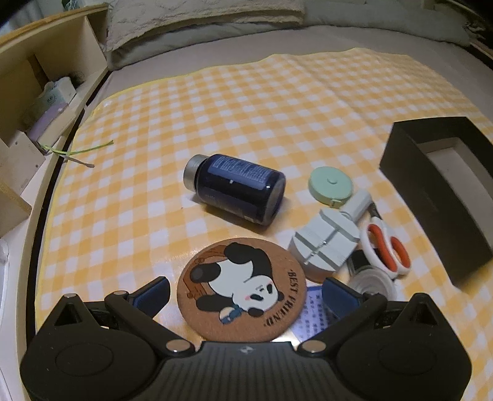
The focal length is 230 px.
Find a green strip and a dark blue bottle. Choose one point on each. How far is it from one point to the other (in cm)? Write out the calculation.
Green strip: pixel (77, 152), depth ≈ 32.2 cm
Dark blue bottle: pixel (235, 188), depth ≈ 19.4 cm
Difference across the image ≈ 31.6 cm
Depth difference = 32.2 − 19.4 = 12.8 cm
Total distance = √(difference across the image² + depth difference²) = √(31.6² + 12.8²) = 34.1 cm
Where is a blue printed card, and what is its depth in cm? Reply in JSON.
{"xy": [314, 314], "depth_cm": 15.5}
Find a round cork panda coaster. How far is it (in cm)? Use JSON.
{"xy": [242, 291], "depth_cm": 16.1}
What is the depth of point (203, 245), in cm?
21.2
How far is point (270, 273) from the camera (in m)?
0.17
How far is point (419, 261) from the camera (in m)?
0.18
